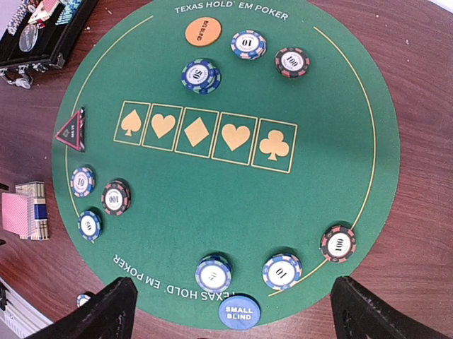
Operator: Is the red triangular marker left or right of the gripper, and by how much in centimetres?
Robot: About 22.8 cm left.
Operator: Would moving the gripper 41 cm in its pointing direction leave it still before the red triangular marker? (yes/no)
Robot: no
